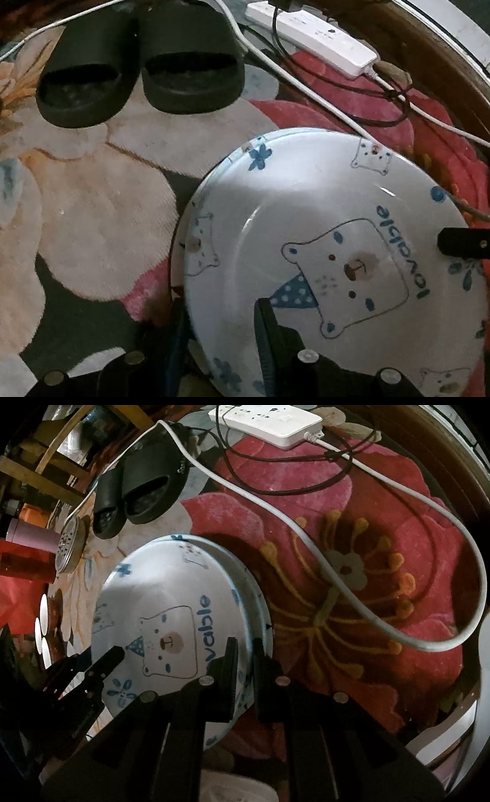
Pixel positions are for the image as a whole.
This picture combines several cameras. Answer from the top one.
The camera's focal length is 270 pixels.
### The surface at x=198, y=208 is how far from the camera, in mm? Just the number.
129

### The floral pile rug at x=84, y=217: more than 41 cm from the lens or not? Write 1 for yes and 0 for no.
0

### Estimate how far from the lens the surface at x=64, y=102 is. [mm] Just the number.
207

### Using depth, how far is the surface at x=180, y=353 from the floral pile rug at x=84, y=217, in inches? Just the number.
5.2

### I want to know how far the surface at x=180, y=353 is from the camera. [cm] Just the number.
8.6

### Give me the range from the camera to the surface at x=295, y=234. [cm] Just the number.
15.5

